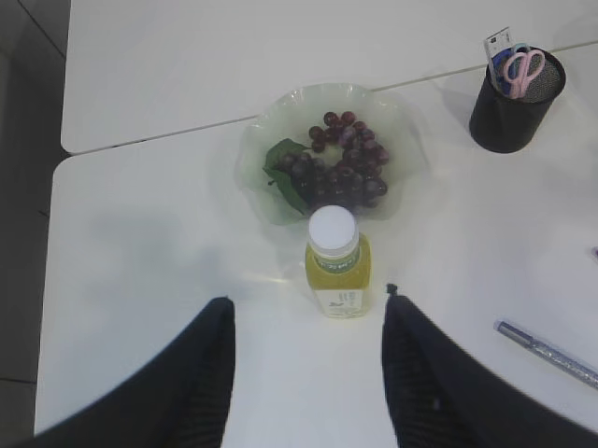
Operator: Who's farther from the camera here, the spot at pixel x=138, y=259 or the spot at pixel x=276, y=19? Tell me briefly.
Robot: My answer is the spot at pixel x=276, y=19.
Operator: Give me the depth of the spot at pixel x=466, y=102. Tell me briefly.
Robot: I'd say 25.1 inches.
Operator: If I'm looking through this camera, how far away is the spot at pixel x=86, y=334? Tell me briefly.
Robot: I'd estimate 22.3 inches.
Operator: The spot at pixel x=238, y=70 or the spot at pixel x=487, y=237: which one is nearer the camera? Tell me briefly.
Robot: Pretty sure it's the spot at pixel x=487, y=237.
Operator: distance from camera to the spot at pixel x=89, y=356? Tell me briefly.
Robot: 21.8 inches.
